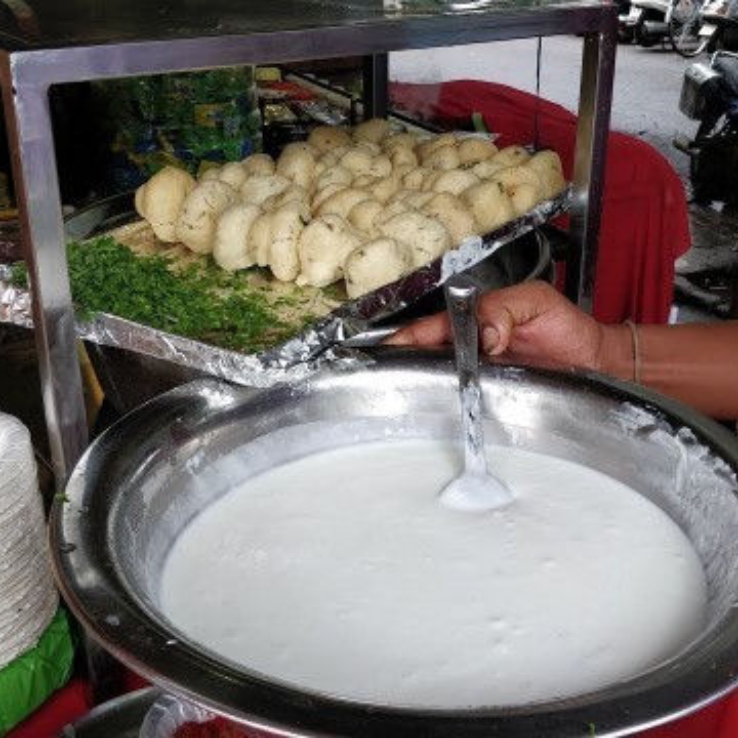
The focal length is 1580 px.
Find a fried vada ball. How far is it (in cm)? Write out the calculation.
Position in the image: (285, 240)
Edges: (279, 279), (292, 206)
Size in the image = √((292 - 279)² + (279 - 206)²) = 74 px
Actual size ≈ 6.1 cm
Distance = focal length · actual size / size in the image = 1580 · 6.1 / 74 = 130.2 cm
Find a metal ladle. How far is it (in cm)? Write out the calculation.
Position in the image: (472, 406)
Edges: (460, 275), (478, 511)
Size in the image = √((478 - 460)² + (511 - 275)²) = 237 px
Actual size ≈ 16.1 cm
Distance = focal length · actual size / size in the image = 1580 · 16.1 / 237 = 107.3 cm
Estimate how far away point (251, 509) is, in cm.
105.3
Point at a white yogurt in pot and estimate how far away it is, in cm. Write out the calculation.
Position in the image: (435, 581)
Edges: (165, 568), (706, 589)
Size in the image = √((706 - 165)² + (589 - 568)²) = 541 px
Actual size ≈ 34.0 cm
Distance = focal length · actual size / size in the image = 1580 · 34.0 / 541 = 99.3 cm
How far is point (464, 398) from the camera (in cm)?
109.0
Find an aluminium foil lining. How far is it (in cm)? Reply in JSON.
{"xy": [285, 355], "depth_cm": 112.7}
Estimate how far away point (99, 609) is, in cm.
85.8
